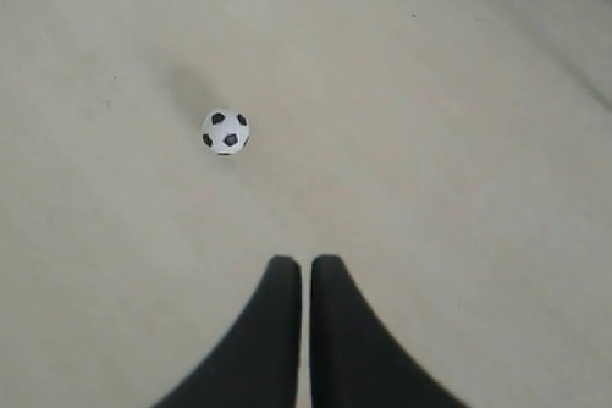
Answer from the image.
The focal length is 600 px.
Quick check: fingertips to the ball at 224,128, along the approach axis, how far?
11.8 inches
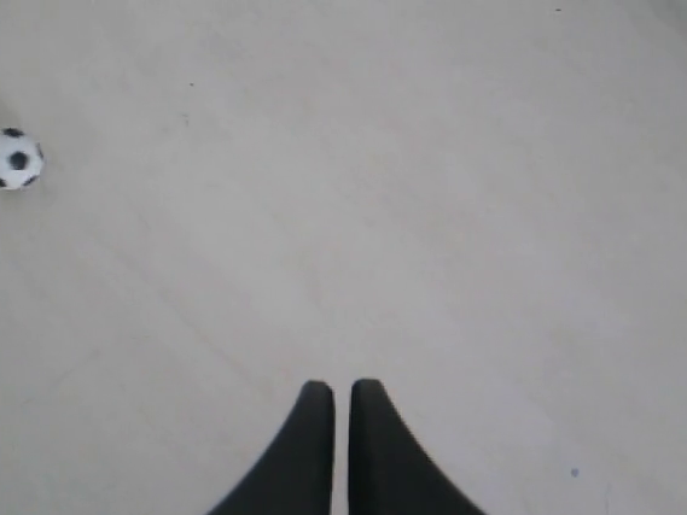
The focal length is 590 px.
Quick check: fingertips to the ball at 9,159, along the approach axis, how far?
10.5 inches
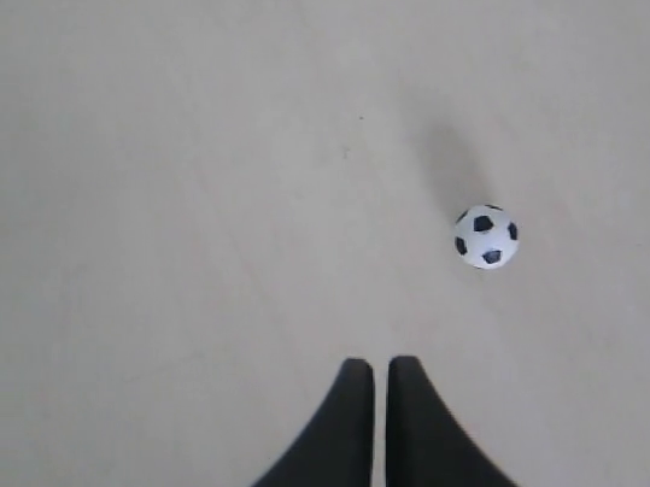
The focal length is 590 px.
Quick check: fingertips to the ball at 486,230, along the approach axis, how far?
7.4 inches
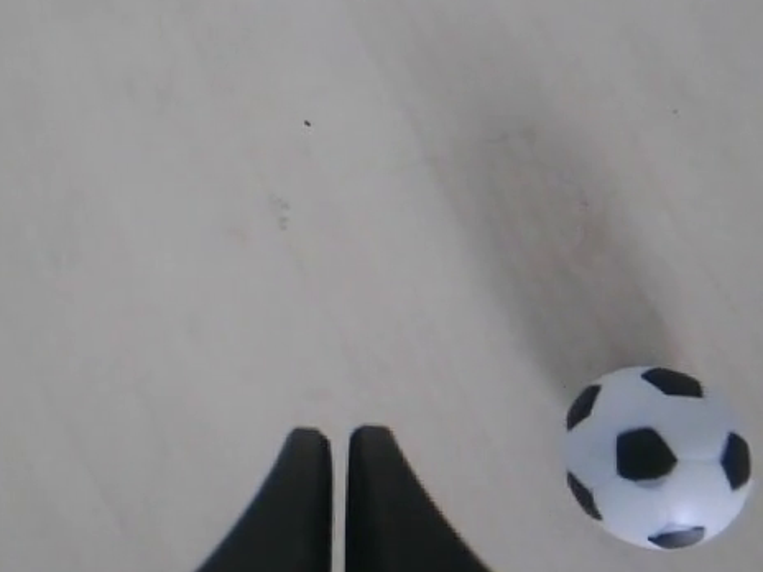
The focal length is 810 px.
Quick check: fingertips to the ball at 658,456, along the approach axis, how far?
0.9 inches
